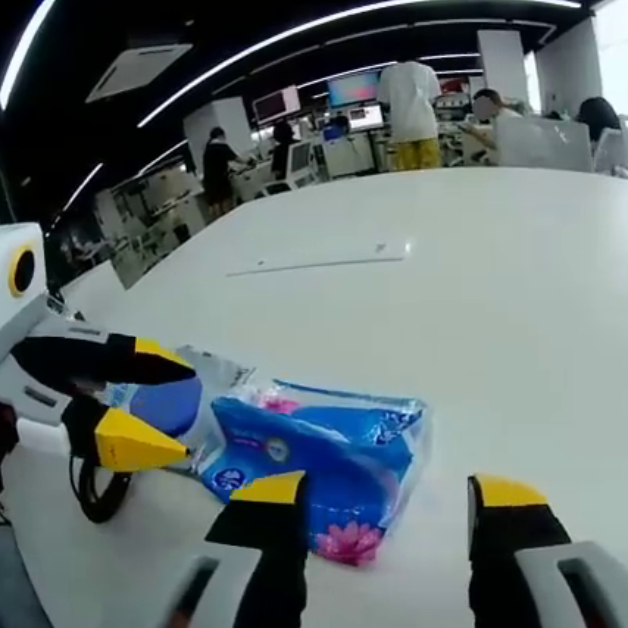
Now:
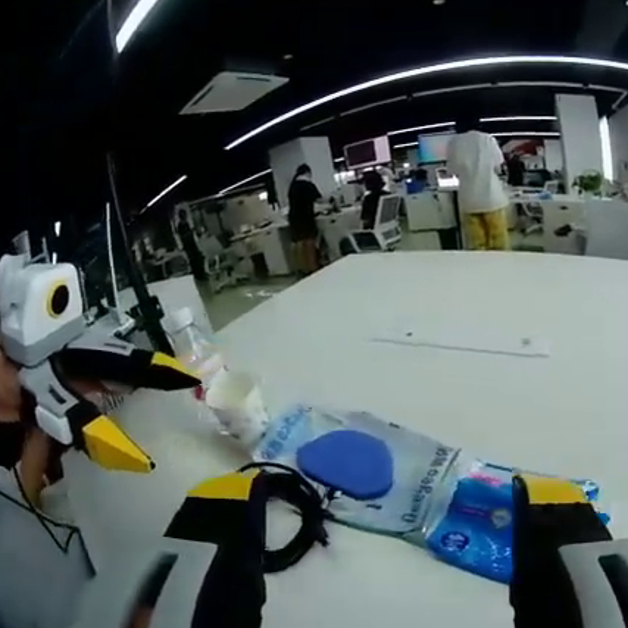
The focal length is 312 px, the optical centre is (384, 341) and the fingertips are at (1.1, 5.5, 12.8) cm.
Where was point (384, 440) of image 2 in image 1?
[198, 373]
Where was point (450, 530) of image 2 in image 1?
[228, 466]
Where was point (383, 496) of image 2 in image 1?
[185, 432]
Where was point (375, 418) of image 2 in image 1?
[194, 350]
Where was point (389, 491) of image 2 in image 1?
[191, 427]
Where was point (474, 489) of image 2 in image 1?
[238, 412]
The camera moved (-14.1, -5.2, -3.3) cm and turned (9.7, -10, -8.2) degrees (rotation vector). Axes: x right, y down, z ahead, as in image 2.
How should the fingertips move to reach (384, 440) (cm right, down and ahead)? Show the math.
In image 1: (198, 373)
Lens distortion: too large to triangulate
Depth ≈ 32.0 cm
Right of the camera ≈ 0.0 cm
Down from the camera ≈ 10.5 cm
Offset = (right, down, depth) − fingertips = (0.0, 10.5, 32.0) − (1.1, 5.5, 12.8) = (-1.1, 5.0, 19.2) cm
Would the fingertips close on that exact spot? no
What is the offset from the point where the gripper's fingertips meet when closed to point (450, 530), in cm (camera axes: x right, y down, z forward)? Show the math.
In image 1: (228, 466)
Lens distortion: too large to triangulate
Depth ≈ 21.6 cm
Right of the camera ≈ 5.4 cm
Down from the camera ≈ 15.4 cm
Offset = (right, down, depth) − fingertips = (5.4, 15.4, 21.6) − (1.1, 5.5, 12.8) = (4.3, 9.9, 8.8) cm
Would the fingertips close on that exact spot? no
